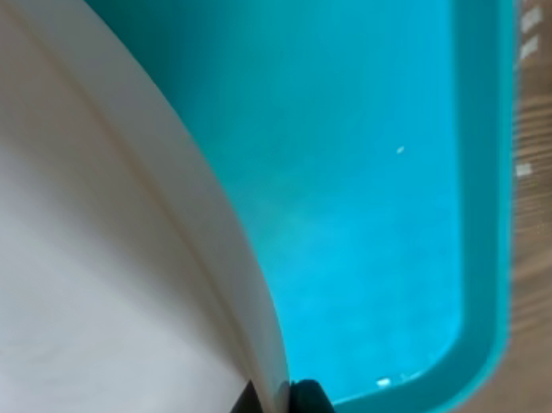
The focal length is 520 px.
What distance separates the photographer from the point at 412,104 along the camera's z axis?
19.2cm

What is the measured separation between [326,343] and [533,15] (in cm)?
15.9

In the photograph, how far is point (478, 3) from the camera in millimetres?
175

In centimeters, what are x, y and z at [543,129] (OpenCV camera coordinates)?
(10.8, -3.1, 20.6)

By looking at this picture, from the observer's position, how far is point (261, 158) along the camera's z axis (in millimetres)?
191

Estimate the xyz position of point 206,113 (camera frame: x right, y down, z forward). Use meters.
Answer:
(-0.024, -0.032, 0.180)

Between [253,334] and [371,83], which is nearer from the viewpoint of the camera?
[253,334]

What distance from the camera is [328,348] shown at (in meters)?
0.239

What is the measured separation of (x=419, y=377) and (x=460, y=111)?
0.138 meters

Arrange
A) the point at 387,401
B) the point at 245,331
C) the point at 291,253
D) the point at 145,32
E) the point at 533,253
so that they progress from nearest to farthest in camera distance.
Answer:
the point at 245,331
the point at 145,32
the point at 291,253
the point at 533,253
the point at 387,401

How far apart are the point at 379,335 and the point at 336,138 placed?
0.337ft

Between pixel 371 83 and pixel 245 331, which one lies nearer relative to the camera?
pixel 245 331

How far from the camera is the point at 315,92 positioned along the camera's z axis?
183 mm

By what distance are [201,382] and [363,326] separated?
15.5cm

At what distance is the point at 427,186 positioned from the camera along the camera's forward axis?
0.686ft

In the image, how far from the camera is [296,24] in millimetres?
172

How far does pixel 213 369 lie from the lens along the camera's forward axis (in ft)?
0.296

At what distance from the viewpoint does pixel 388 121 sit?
193 mm

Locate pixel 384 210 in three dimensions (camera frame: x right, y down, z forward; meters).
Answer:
(0.044, 0.002, 0.211)

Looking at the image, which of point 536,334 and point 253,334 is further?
point 536,334

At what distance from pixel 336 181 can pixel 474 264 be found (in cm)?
8.1

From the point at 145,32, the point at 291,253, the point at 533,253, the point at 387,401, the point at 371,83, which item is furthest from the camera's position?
the point at 387,401

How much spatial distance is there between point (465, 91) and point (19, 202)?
6.21 inches
